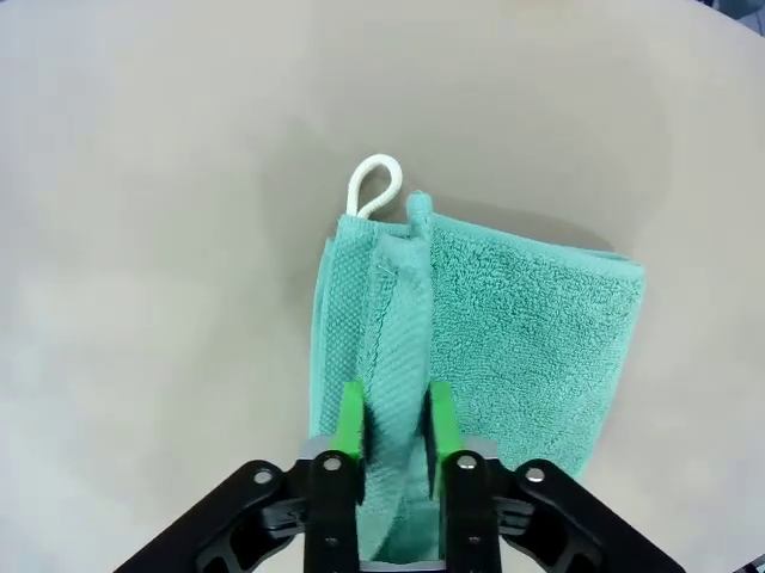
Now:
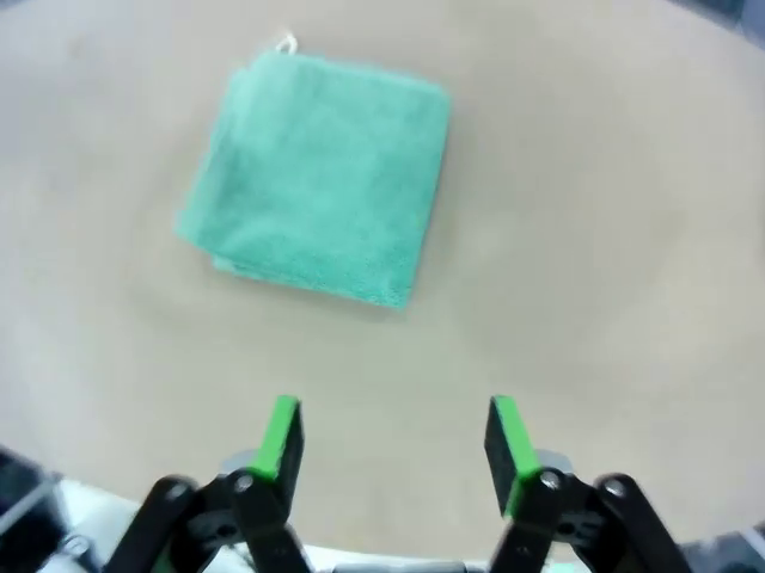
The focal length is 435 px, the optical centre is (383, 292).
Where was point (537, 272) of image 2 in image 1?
[678, 439]
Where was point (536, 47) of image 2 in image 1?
[723, 173]
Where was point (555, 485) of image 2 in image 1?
on the gripper
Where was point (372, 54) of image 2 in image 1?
[532, 195]
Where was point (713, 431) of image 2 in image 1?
out of view
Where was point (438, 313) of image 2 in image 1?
hidden
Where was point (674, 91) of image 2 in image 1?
out of view
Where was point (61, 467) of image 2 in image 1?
out of view
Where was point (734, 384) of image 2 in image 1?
out of view
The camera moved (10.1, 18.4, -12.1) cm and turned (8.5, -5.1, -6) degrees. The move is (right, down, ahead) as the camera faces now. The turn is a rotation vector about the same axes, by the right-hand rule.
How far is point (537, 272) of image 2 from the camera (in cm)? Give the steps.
Same point in image 1: (678, 439)
Lens distortion: too large to triangulate
Depth ≈ 33.8 cm
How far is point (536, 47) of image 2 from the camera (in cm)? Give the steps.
Same point in image 1: (723, 173)
Lens distortion: too large to triangulate
Depth ≈ 30.7 cm
